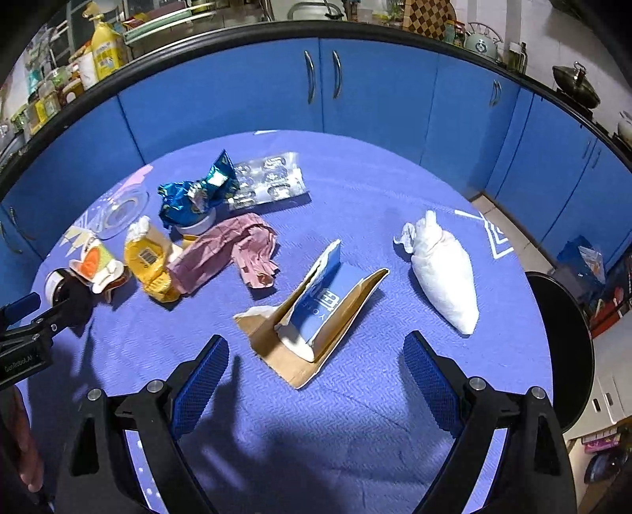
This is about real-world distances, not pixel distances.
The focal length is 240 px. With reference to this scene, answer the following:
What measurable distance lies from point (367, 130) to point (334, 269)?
506mm

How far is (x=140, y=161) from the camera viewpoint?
1.067 ft

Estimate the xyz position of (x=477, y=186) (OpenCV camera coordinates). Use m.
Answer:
(0.865, -0.436, 1.029)

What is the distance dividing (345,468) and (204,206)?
0.204 metres

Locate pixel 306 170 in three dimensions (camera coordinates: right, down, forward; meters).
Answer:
(-0.010, -0.102, 0.239)

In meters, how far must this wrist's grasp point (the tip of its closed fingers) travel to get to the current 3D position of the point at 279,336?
0.023

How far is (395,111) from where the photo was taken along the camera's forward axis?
0.502m

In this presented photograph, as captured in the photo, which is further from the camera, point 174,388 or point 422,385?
point 422,385

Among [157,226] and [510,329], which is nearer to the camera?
[510,329]

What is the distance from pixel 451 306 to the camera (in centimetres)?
12.8

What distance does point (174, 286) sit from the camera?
0.468 ft

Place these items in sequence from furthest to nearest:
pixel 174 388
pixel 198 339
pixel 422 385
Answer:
pixel 198 339 → pixel 422 385 → pixel 174 388

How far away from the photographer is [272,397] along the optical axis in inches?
4.53

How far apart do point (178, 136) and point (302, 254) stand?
0.363 meters

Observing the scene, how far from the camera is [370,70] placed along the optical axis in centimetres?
38.8

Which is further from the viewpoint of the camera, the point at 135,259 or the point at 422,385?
the point at 135,259

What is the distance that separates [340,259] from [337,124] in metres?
0.441

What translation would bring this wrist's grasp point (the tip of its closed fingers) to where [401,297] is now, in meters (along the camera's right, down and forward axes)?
(0.054, -0.018, 0.019)

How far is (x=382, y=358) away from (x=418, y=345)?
0.036 metres

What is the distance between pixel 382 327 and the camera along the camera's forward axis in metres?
0.137

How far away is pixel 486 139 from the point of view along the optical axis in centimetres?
74.8

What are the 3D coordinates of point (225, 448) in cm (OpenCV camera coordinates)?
(-4.8, 9.6, 9.6)

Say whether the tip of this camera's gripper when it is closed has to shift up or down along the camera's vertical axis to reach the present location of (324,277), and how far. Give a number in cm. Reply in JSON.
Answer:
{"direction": "up", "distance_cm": 3.1}

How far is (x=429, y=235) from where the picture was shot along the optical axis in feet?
0.466

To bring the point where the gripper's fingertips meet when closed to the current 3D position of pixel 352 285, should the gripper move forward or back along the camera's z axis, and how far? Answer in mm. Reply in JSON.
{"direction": "forward", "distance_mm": 27}

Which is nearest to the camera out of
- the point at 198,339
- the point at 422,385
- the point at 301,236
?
the point at 422,385

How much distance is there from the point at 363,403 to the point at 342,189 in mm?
178
